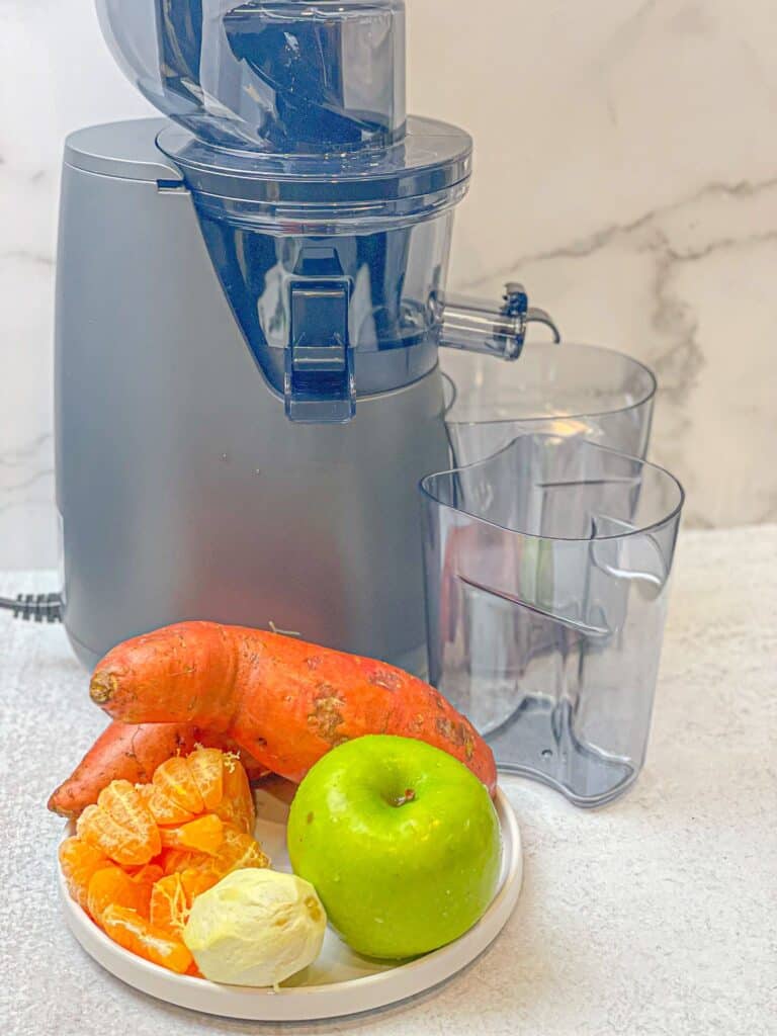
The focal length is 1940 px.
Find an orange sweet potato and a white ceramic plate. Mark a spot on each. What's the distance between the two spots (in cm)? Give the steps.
Orange sweet potato: pixel (276, 694), depth: about 81.3 cm
White ceramic plate: pixel (336, 958), depth: about 75.4 cm
Gap across the image: about 10.1 cm
Depth gap = 81.3 - 75.4 = 5.9 cm
Total distance = sqrt(gap across the image^2 + depth gap^2) = sqrt(10.1^2 + 5.9^2) = 11.7 cm
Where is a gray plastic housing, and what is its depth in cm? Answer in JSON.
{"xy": [213, 442], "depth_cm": 84.8}
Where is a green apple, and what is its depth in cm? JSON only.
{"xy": [396, 845], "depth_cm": 72.5}
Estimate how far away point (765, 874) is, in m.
0.812
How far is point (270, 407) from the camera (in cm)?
84.3
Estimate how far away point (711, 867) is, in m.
0.816
